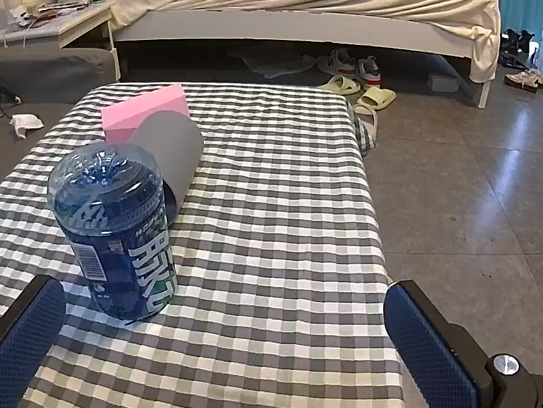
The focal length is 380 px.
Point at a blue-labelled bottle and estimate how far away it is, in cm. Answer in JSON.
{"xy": [107, 190], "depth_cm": 20.8}
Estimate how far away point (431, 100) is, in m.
1.681
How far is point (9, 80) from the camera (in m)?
1.057
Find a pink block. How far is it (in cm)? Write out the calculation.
Pixel: (120, 119)
Endpoints: (103, 128), (185, 99)
Size in the image = sqrt((185 - 103)^2 + (128 - 99)^2) = 87 px
Physical size ≈ 9.7 cm
Depth = focal length * physical size / size in the image = 380 * 9.7 / 87 = 42.4 cm
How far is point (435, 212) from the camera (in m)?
1.056
